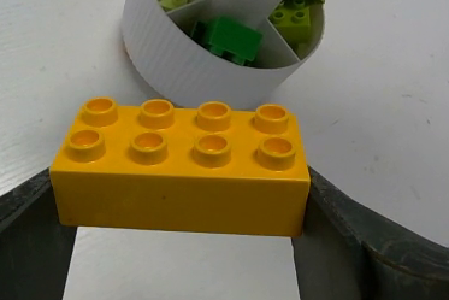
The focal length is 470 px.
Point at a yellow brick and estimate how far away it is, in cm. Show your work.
Pixel: (182, 170)
Edge pixels: (55, 160), (307, 171)
Size in the image = √((307 − 55)² + (171 − 160)²) = 252 px
True size ≈ 6.3 cm
Depth = focal length × true size / size in the image = 470 × 6.3 / 252 = 11.8 cm
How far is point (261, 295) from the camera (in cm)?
35.4
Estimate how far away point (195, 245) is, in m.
0.35
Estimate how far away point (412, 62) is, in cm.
54.9
